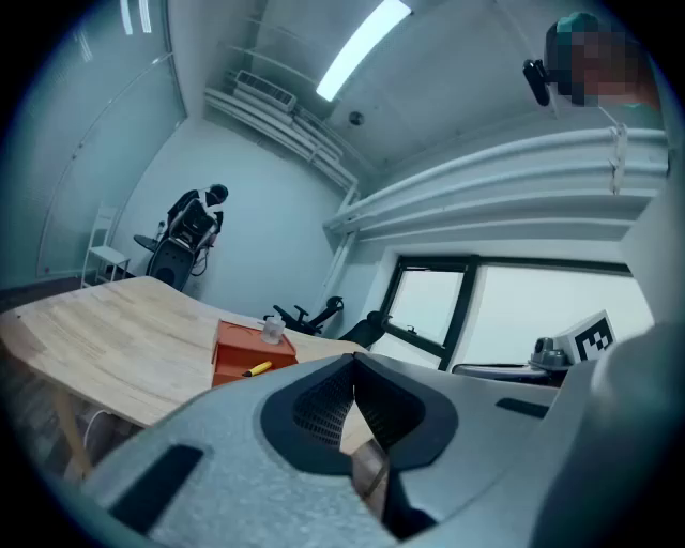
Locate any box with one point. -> (239, 353)
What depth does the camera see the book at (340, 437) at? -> I can't tell, because I don't see any book.
